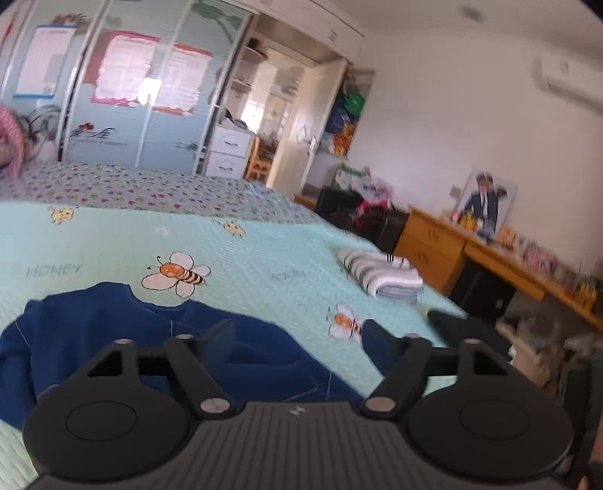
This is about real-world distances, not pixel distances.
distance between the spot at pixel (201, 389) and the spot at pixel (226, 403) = 0.9cm
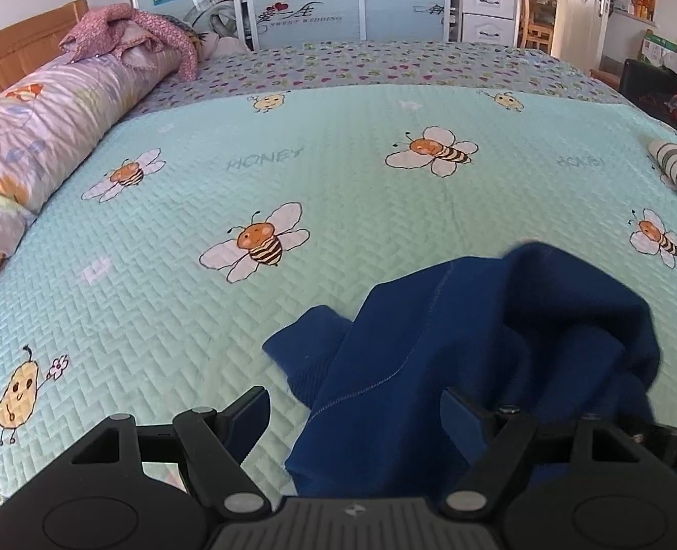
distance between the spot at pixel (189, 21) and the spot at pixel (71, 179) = 187.4cm
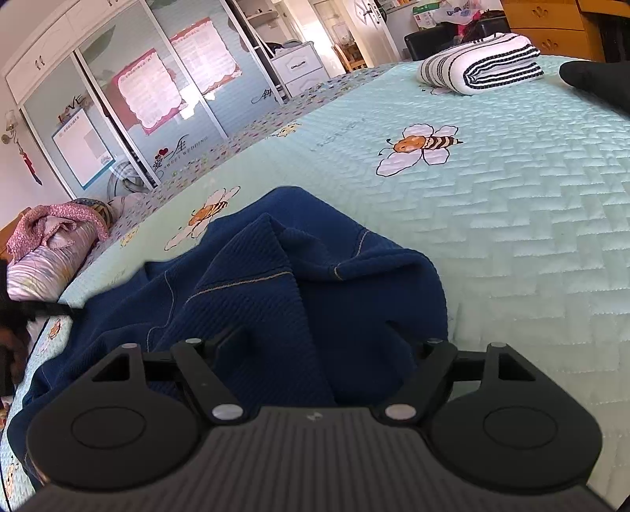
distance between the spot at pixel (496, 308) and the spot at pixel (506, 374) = 7.0cm
